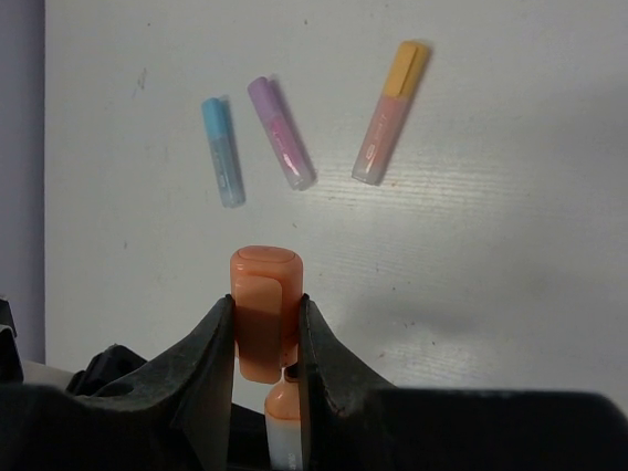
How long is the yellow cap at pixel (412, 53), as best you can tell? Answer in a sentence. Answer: I make the yellow cap at pixel (412, 53) about 0.043 m.
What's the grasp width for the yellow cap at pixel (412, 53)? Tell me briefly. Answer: Approximately 0.024 m.
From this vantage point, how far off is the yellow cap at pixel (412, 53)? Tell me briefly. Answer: Maybe 0.342 m.
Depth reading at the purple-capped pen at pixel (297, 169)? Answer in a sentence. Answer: Its depth is about 0.415 m.
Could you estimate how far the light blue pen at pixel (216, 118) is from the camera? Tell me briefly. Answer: Looks like 0.464 m.
